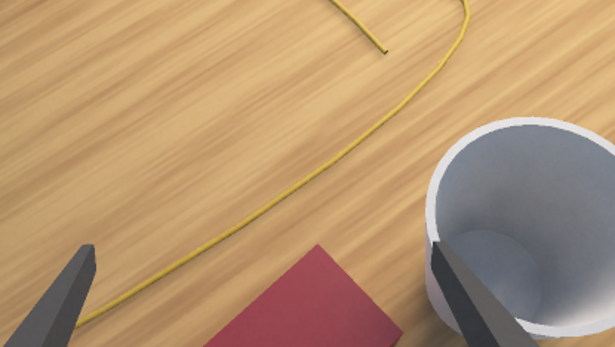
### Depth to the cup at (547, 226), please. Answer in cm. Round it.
27 centimetres

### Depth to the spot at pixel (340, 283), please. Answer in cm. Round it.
26 centimetres

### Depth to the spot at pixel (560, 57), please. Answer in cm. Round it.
34 centimetres

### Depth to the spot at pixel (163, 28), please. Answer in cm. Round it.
35 centimetres

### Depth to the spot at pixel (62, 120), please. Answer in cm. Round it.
33 centimetres

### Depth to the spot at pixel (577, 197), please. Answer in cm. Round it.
25 centimetres

